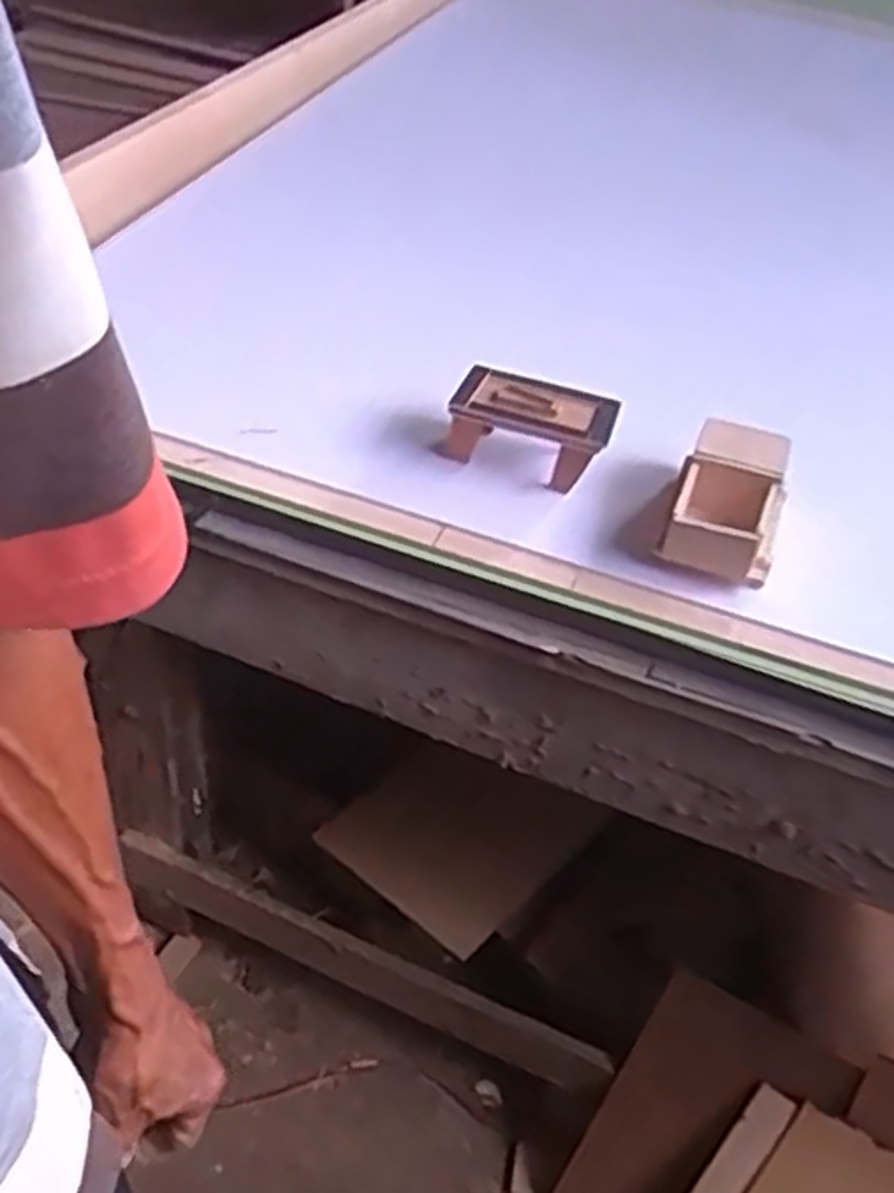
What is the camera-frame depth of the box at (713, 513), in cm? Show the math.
Edges: (752, 427), (706, 575)
True size across the view ≈ 10.5 cm
Apparent size = √((752 - 706)² + (575 - 427)²) = 155 px
Focal length ≈ 1030 px
Distance = focal length · true size / apparent size = 1030 · 10.5 / 155 = 69.8 cm
